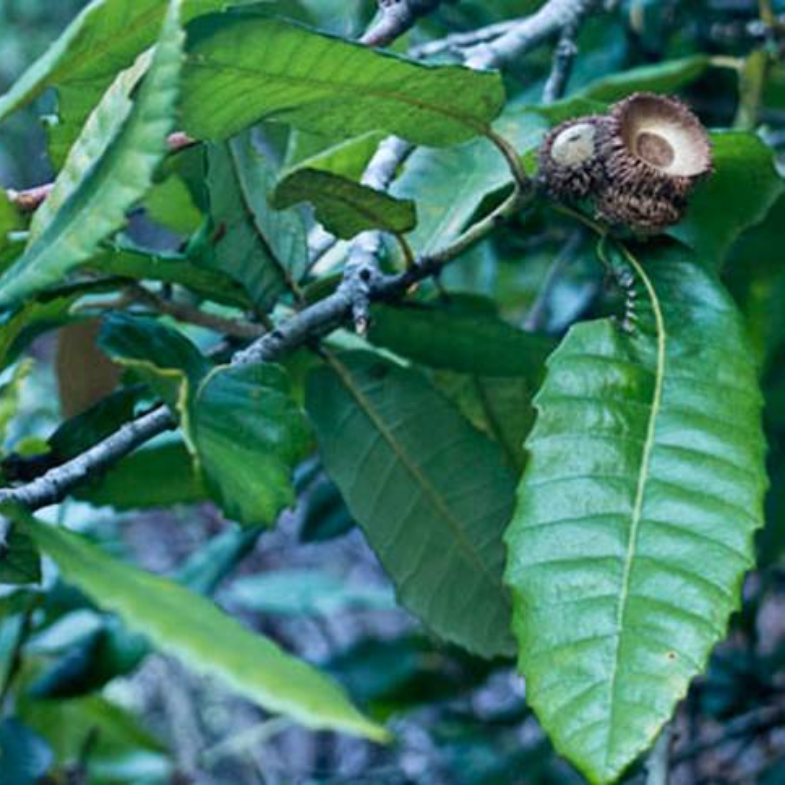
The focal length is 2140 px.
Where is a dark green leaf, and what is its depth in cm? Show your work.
Pixel: (203, 634)
Edge pixels: (28, 524), (381, 738)
Size in the image = sqrt((381 - 28)^2 + (738 - 524)^2) = 413 px
Actual size: about 6.5 cm
Depth = focal length * actual size / size in the image = 2140 * 6.5 / 413 = 33.7 cm
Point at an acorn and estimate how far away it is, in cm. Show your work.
Pixel: (651, 163)
Edge pixels: (636, 231), (665, 98)
Size in the image = sqrt((665 - 636)^2 + (231 - 98)^2) = 136 px
Actual size: about 2.9 cm
Depth = focal length * actual size / size in the image = 2140 * 2.9 / 136 = 45.6 cm
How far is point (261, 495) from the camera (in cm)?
41.9
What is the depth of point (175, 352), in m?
0.454
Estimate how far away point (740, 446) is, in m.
0.437
